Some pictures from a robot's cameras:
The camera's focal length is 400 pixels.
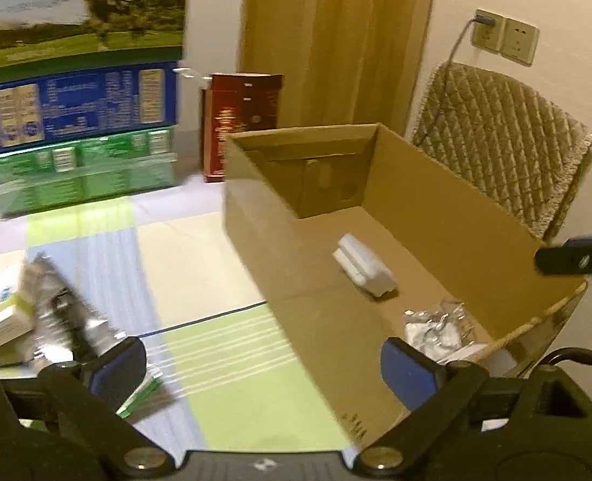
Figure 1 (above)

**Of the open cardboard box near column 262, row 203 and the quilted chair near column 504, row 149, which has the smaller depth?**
The open cardboard box, I think.

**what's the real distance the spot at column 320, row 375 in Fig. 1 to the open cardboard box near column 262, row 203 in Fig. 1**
I'd say 6.3 inches.

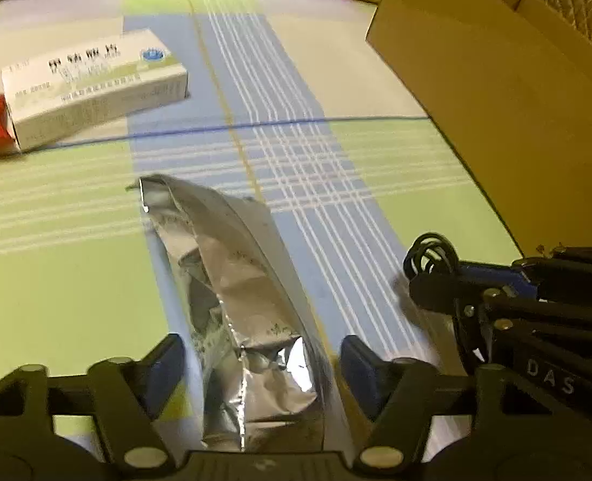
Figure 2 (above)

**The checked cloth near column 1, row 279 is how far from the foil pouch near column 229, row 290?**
Around 5.2 inches.

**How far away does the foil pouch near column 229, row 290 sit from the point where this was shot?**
Around 4.7 inches.

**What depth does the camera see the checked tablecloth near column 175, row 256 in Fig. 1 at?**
Around 17.7 inches.

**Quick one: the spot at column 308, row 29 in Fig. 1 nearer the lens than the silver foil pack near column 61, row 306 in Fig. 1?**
No

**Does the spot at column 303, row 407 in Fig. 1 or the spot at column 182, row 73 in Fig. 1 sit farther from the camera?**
That's the spot at column 182, row 73 in Fig. 1.

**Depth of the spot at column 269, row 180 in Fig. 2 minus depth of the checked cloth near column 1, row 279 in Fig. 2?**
3.3 inches farther.

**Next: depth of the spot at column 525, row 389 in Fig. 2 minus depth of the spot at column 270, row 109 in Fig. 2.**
Close to -8.2 inches.

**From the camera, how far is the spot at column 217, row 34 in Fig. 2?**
The depth is 13.0 inches.

